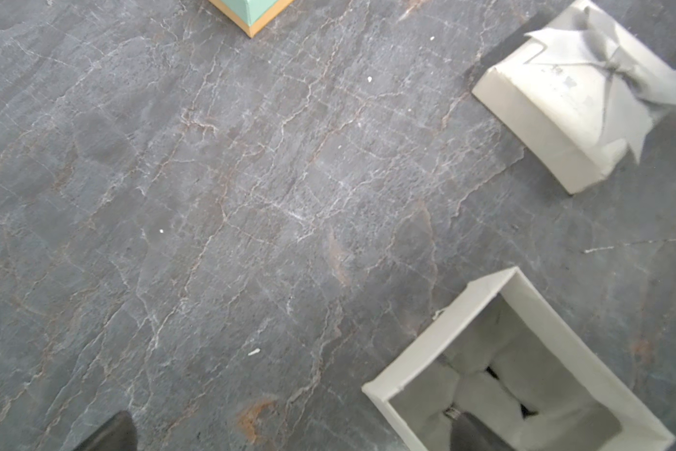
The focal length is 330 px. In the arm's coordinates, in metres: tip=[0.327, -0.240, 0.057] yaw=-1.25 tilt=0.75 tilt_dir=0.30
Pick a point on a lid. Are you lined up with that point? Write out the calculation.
Lid: pixel (579, 91)
Spot straight below the gripper: (293, 393)
Offset right in the picture ≈ 0.139 m
Offset up in the picture ≈ 0.131 m
Picture right, in the arm's axes = (cos(yaw), sin(yaw)) = (cos(-1.25), sin(-1.25)) = (0.315, -0.949)
Picture up, in the arm's axes = (-sin(yaw), cos(yaw)) = (0.949, 0.315)
Move = offset right * picture right + offset up * picture up = 0.139 * (0.315, -0.949) + 0.131 * (0.949, 0.315) = (0.168, -0.091) m
Goal = tip + move = (0.327, -0.240) + (0.168, -0.091) = (0.495, -0.331) m
Distance to move = sqrt(0.168^2 + (-0.091)^2) = 0.191 m
Lined up (within 0.02 m)? 0.191 >= 0.02, so no
